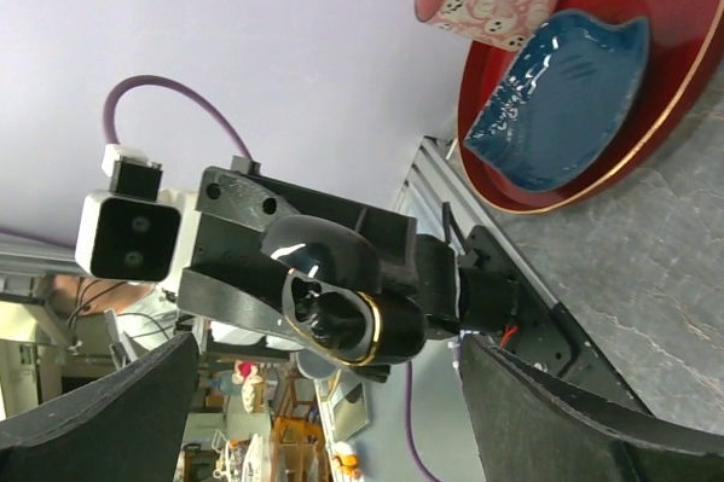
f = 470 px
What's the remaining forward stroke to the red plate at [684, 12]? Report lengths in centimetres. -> 28.3 centimetres
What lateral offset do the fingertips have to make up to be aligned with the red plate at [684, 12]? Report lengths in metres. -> right by 0.258 metres
